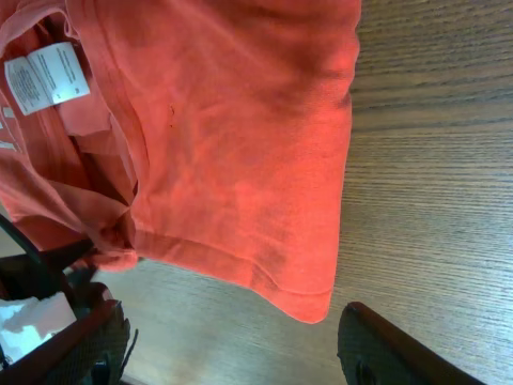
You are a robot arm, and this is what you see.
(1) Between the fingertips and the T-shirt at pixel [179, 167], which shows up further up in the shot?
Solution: the T-shirt at pixel [179, 167]
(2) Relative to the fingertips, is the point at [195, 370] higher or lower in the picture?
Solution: lower
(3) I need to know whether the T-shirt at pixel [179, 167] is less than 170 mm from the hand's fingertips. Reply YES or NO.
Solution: YES
